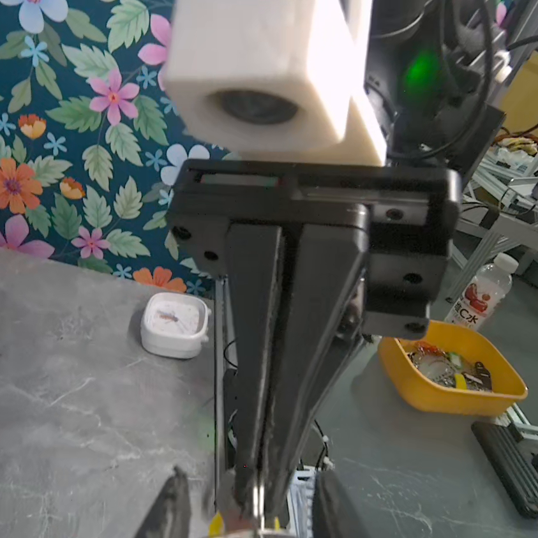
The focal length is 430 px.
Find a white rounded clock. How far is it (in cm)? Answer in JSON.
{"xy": [174, 324], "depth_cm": 60.8}
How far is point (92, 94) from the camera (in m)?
0.629
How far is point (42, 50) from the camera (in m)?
0.595
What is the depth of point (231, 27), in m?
0.077
